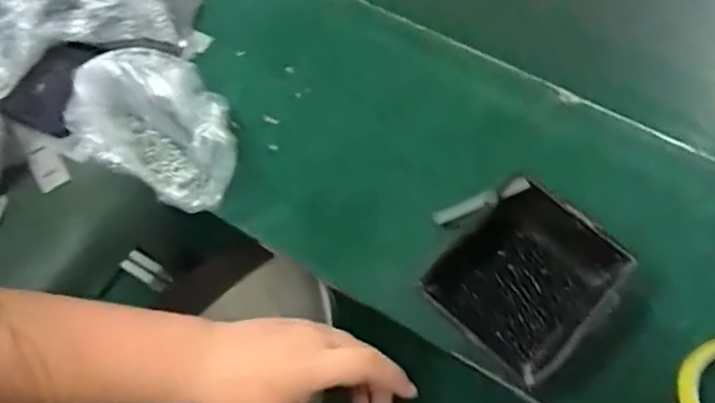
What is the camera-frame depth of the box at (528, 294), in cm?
46.0
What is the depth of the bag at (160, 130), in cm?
53.7
